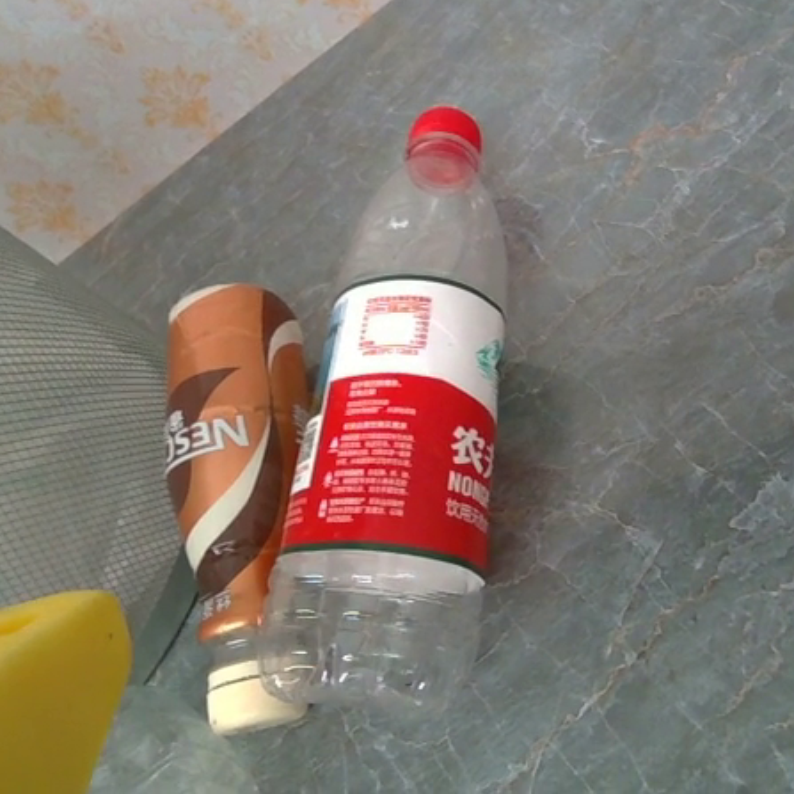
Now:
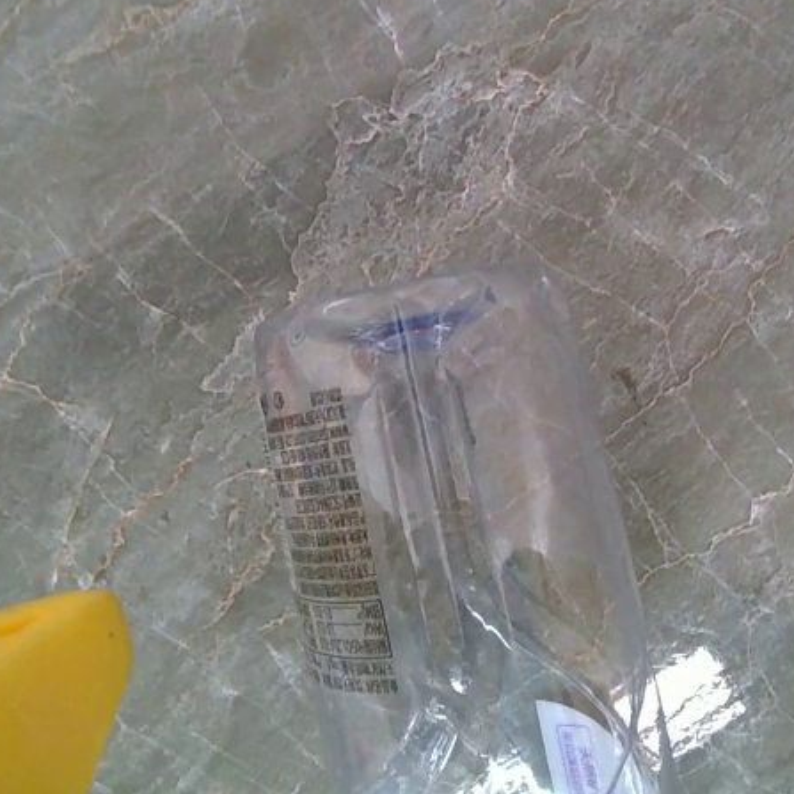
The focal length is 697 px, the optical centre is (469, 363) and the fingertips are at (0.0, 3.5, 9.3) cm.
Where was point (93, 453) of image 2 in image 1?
[646, 564]
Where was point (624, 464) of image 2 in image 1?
out of view
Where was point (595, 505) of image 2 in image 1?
out of view
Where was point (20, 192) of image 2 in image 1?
[620, 395]
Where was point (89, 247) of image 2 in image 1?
[659, 427]
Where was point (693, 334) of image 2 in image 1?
out of view
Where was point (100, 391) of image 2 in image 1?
[656, 521]
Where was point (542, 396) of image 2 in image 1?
out of view
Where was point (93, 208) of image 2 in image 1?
[664, 404]
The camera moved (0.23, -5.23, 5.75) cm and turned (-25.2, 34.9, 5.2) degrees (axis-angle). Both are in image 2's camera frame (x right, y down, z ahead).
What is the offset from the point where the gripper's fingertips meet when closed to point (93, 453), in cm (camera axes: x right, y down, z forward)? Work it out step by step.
Same point in image 1: (646, 564)
Lens distortion: small
Without the rotation = (646, 564) rotated by (25.2, -34.9, -5.2) degrees = (204, 246)
Parallax in y = 246 − 453 = -207 px
Pixels from centre = 246 − 363 = -117 px
Depth = (focal length × move down − pixels from centre × move ahead) / parallax = (697 × (-5.23) − (-117) × 5.75) / (-207) = (-3645.31 − (-672.75)) / (-207) = -2972.56 / (-207) = 14.4 cm
Right of the camera = (x − centre x) × depth / focal length = (93 − 469) × 14.4 / 697 = -7.8 cm
Down from the camera = (y − centre y) × depth / focal length = (453 − 363) × 14.4 / 697 = 1.9 cm
Offset = (right, down, depth) − fingertips = (-7.8, 1.9, 14.4) − (0.0, 3.5, 9.3) = (-7.8, -1.6, 5.1) cm
If I closed now, would that point be between the fingertips? no
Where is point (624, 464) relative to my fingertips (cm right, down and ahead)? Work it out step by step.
Same point in image 1: out of view, so can't triangulate
Estimated depth ≈ 14.6 cm
Right of the camera = (x − centre x) × depth / focal length = (624 − 469) × 14.6 / 697 = 3.2 cm
Down from the camera = (y − centre y) × depth / focal length = (464 − 363) × 14.6 / 697 = 2.1 cm
Offset = (right, down, depth) − fingertips = (3.2, 2.1, 14.6) − (0.0, 3.5, 9.3) = (3.2, -1.4, 5.3) cm
If I closed now, would that point be between the fingertips? no
